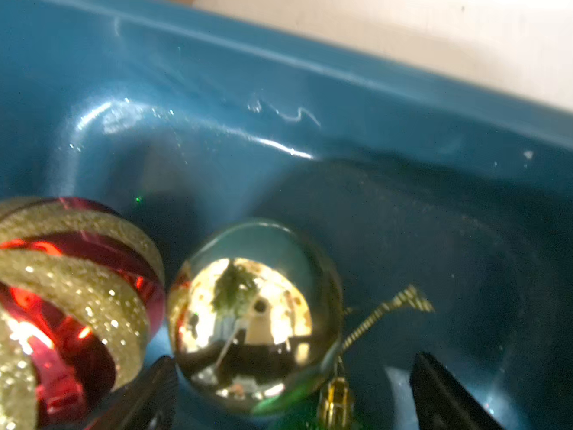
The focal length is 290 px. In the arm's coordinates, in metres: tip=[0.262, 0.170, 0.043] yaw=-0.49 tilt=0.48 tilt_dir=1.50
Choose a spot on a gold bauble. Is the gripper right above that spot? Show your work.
Gold bauble: at (255, 317)
Spot straight below the gripper: (289, 374)
Gap right in the image ≈ -0.006 m
Gap up in the image ≈ 0.023 m
Image right, in the arm's axes = (cos(yaw), sin(yaw)) = (cos(-0.49), sin(-0.49)) = (0.882, -0.471)
Image up, in the arm's axes = (-sin(yaw), cos(yaw)) = (0.471, 0.882)
Move = gap right × image right + gap up × image up = -0.006 × (0.882, -0.471) + 0.023 × (0.471, 0.882) = (0.006, 0.023) m
New position = tip + move = (0.262, 0.170) + (0.006, 0.023) = (0.268, 0.193) m
Distance to move = √(0.006² + 0.023²) = 0.024 m
Lined up (within 0.02 m)? 0.024 ≥ 0.02, so no
